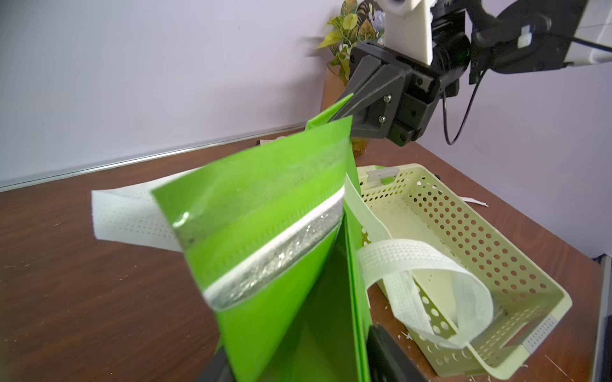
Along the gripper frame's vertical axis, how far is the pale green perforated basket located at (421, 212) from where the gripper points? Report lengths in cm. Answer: down by 12.9
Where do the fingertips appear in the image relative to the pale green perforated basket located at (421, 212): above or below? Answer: below
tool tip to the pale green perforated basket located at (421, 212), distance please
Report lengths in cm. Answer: 43.4
